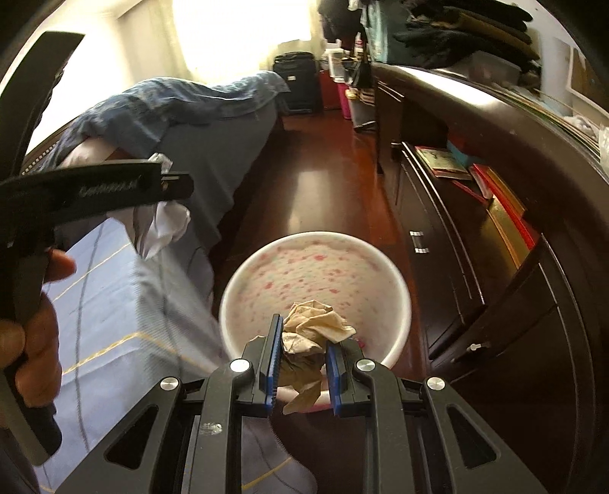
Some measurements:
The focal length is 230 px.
Between the spot at pixel (128, 186) and the spot at pixel (106, 338), the nearer to the camera turns out to be the spot at pixel (128, 186).
Between the spot at pixel (289, 249) and the spot at pixel (172, 314), the nearer to the camera turns out to be the spot at pixel (172, 314).
Between the spot at pixel (390, 104) and the spot at pixel (477, 129), the nearer to the camera turns out to be the spot at pixel (477, 129).
The distance from the camera to the spot at pixel (480, 362) comes out to 0.254 metres.
A string stretched from the spot at pixel (106, 338) to the spot at pixel (480, 362) would measure 0.486 metres.
